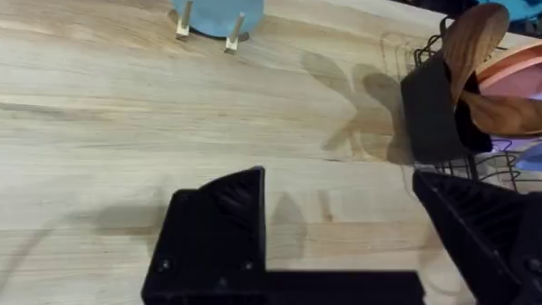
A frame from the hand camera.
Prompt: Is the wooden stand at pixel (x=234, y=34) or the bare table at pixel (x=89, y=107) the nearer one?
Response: When the wooden stand at pixel (x=234, y=34) and the bare table at pixel (x=89, y=107) are compared by distance to the camera, the closer is the bare table.

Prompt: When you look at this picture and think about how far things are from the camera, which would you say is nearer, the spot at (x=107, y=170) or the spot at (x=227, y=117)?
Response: Of the spot at (x=107, y=170) and the spot at (x=227, y=117), nearest the camera position is the spot at (x=107, y=170).

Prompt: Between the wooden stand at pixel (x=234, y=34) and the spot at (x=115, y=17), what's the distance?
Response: The real-world distance between the wooden stand at pixel (x=234, y=34) and the spot at (x=115, y=17) is approximately 157 mm.

